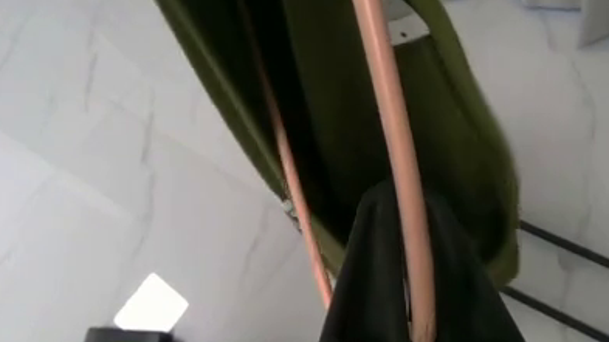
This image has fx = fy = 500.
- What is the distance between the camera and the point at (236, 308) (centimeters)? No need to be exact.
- Roughly 118 centimeters.
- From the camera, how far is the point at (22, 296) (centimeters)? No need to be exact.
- Roughly 139 centimeters.
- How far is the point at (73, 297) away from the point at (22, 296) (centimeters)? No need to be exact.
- Roughly 16 centimeters.
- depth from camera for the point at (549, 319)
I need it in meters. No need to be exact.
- Roughly 0.93 meters.
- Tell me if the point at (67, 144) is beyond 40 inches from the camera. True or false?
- True.
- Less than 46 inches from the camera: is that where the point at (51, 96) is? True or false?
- False.
